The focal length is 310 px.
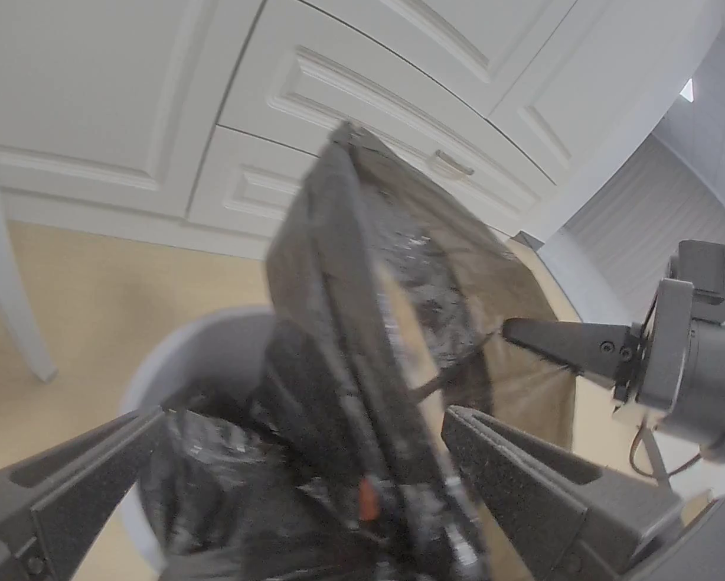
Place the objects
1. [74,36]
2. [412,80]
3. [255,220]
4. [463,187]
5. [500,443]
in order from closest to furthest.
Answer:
[500,443]
[74,36]
[412,80]
[255,220]
[463,187]

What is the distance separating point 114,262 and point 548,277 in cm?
238.6

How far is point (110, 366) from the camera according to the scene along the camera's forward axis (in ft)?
1.044

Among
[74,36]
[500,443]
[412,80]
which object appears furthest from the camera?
[412,80]

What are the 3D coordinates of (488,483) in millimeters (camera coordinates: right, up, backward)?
(36, -52, -75)

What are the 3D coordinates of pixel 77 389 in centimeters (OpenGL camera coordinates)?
(-34.9, -13.6, -27.3)

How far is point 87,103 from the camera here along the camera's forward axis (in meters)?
0.231

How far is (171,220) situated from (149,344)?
207mm

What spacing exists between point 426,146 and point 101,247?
580mm

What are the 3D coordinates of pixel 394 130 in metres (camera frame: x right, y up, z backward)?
(0.055, 0.242, -0.437)

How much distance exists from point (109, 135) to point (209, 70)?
6.35 inches

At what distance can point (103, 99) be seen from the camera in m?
0.238

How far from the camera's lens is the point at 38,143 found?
0.231 meters

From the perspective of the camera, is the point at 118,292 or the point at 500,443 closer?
the point at 500,443

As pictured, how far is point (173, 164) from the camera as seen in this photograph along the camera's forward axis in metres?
0.352

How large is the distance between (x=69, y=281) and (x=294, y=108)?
16.74 inches

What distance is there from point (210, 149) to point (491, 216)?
2.078ft

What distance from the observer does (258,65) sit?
29.1cm

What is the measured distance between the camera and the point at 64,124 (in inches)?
9.17

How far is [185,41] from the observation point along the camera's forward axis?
23.3 cm

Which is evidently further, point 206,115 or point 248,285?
point 248,285

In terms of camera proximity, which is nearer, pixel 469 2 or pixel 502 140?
pixel 469 2

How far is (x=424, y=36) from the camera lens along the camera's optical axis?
32.6cm
